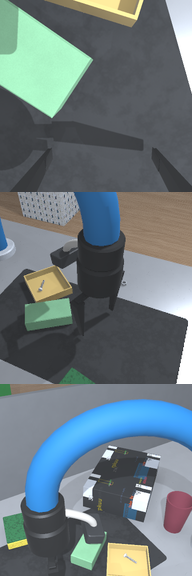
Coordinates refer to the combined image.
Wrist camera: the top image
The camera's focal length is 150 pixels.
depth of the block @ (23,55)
105 millimetres

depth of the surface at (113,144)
148 millimetres

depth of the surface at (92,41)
131 millimetres

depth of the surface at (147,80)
135 millimetres

